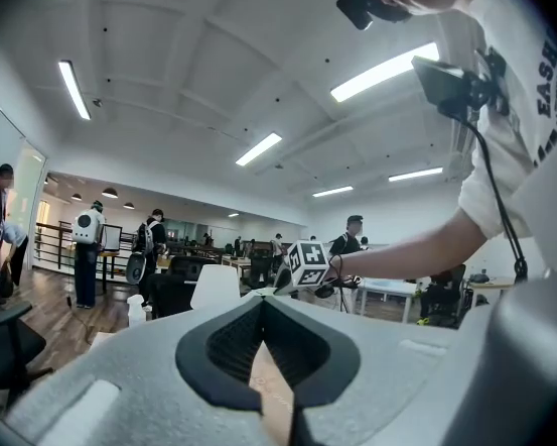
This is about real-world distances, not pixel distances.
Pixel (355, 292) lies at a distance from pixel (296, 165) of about 11 feet.
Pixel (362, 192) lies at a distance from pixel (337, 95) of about 12 feet.
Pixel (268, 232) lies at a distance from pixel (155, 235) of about 13 feet.
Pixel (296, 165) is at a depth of 14 feet.
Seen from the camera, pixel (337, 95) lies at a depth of 4 feet.
